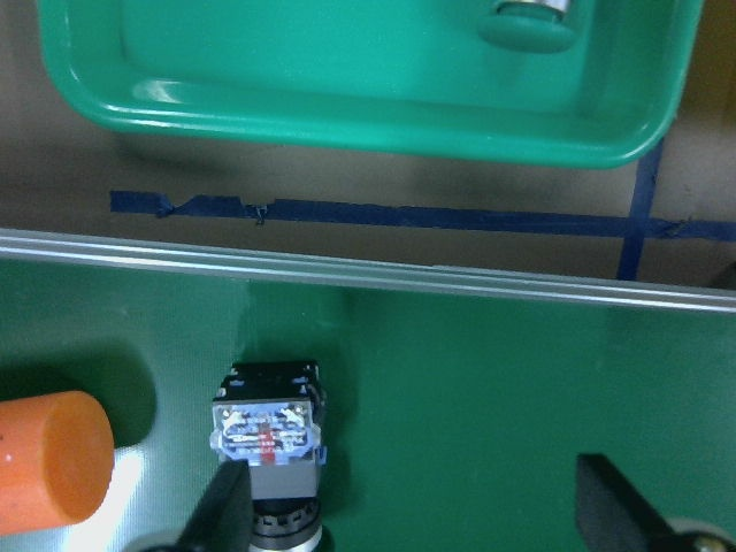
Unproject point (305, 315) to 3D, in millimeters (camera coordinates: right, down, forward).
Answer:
(-24, 14, 194)

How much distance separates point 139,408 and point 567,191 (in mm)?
207

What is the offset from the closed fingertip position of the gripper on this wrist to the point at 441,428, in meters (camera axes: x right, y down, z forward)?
(0.016, 0.002, 0.051)

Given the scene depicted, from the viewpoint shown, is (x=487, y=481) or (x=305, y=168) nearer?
(x=487, y=481)

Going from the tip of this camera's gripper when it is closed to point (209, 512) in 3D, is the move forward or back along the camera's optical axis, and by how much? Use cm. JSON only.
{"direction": "back", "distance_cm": 4.3}

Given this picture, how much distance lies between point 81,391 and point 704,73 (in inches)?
11.38

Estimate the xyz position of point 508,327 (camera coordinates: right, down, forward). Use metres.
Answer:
(0.051, 0.019, 0.197)

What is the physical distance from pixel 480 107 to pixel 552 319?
10.0cm

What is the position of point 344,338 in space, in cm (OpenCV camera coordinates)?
(-1.0, 2.3, 19.7)

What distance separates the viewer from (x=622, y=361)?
0.666 ft

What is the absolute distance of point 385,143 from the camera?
0.706 feet

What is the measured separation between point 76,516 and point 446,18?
23.7 centimetres

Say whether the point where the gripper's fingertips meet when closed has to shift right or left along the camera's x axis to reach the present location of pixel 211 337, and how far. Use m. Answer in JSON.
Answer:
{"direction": "left", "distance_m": 0.070}

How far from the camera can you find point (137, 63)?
0.225 metres

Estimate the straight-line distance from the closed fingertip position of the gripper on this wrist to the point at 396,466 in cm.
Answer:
5.9

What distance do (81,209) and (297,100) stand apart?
0.374ft

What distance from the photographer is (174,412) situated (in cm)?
20.5

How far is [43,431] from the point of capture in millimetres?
179

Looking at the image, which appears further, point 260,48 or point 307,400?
point 260,48

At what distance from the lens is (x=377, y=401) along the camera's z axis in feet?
0.677

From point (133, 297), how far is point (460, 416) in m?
0.129

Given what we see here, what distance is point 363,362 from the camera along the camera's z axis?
0.201 meters

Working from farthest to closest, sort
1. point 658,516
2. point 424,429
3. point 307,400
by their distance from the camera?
point 424,429
point 307,400
point 658,516

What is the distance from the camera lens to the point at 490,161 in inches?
8.71

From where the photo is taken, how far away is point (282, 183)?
0.808 feet

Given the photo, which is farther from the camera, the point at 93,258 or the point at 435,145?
the point at 435,145

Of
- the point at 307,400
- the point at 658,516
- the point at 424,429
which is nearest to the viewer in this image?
the point at 658,516
